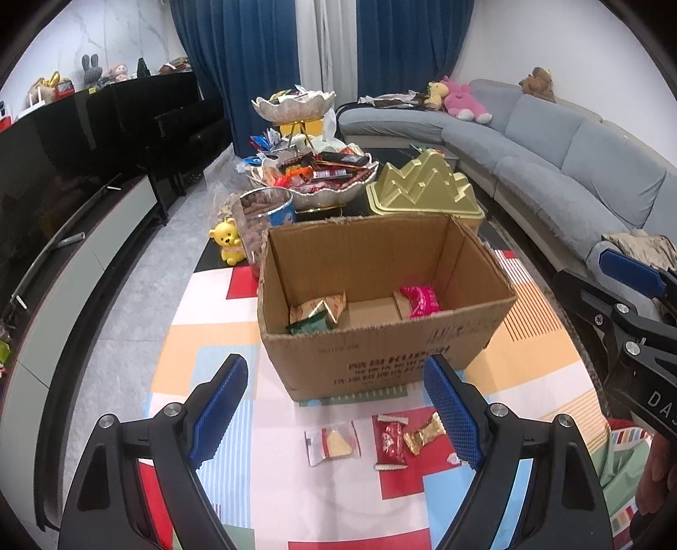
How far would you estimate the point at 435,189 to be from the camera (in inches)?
15.01

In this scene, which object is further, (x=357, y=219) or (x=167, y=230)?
(x=167, y=230)

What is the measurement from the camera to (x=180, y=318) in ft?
1.297

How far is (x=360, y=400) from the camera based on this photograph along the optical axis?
29.6 cm

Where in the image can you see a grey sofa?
(549, 144)

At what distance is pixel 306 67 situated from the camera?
69.26 inches

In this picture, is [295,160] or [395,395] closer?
[395,395]

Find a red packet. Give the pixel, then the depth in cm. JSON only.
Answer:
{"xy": [389, 440], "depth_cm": 24.1}

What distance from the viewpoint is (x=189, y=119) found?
1.386m

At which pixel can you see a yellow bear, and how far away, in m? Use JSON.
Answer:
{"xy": [229, 246], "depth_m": 0.461}

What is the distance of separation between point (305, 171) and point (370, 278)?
275mm

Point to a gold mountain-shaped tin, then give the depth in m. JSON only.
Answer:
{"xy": [422, 186], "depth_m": 0.383}

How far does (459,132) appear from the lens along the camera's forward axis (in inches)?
53.76

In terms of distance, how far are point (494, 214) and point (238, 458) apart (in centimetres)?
164.9

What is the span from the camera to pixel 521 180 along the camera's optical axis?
0.876 metres

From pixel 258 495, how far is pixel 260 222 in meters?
0.352

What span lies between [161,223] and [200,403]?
1868mm

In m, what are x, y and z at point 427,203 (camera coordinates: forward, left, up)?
(0.392, -0.151, 0.138)

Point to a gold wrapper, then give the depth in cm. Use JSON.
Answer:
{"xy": [422, 432], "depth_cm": 24.8}

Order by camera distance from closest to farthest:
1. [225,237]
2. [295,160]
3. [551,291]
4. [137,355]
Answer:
[225,237] < [295,160] < [137,355] < [551,291]

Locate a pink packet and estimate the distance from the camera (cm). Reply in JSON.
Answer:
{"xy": [418, 301], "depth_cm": 34.5}

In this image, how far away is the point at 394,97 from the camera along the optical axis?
1.827 metres

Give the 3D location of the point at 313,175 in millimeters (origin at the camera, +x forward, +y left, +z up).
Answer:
(483, 44, 222)
